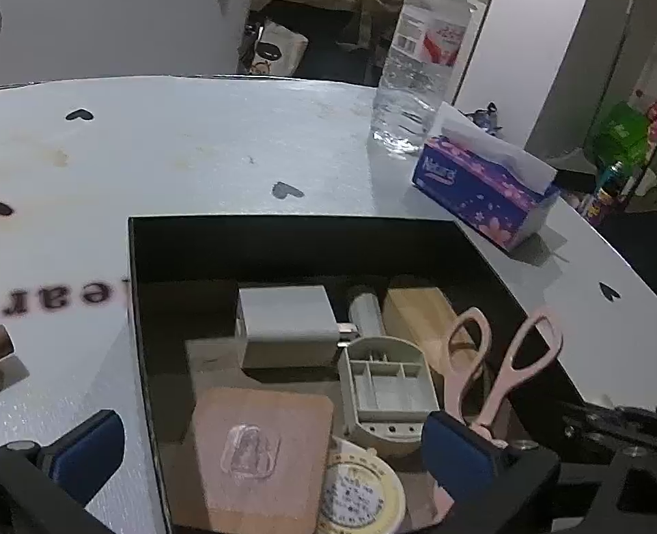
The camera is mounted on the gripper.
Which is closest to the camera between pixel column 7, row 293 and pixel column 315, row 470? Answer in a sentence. I'd say pixel column 315, row 470.
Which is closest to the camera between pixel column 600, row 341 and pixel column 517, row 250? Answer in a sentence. I'd say pixel column 600, row 341.
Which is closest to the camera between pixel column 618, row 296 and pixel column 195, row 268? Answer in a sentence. I'd say pixel column 195, row 268.
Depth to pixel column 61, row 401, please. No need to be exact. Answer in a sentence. Pixel column 61, row 401 sits about 22 cm away.
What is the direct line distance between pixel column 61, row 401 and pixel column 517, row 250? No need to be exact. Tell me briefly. Roughly 39 cm.
